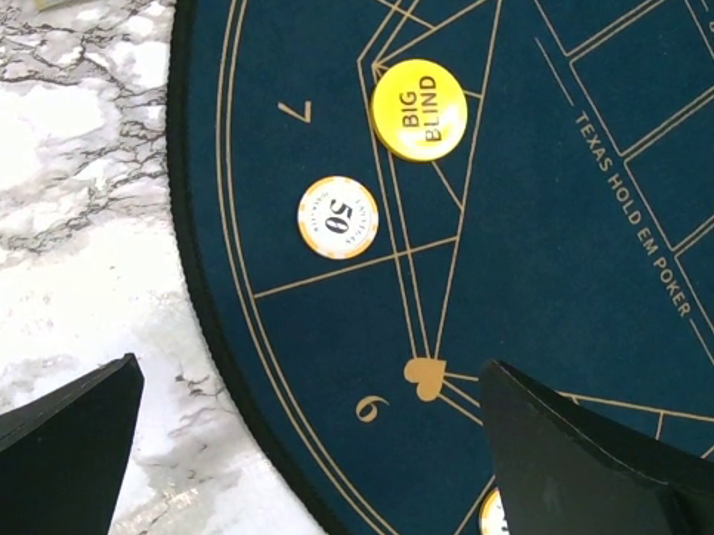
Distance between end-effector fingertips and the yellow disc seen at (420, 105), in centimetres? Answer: 18.8 centimetres.
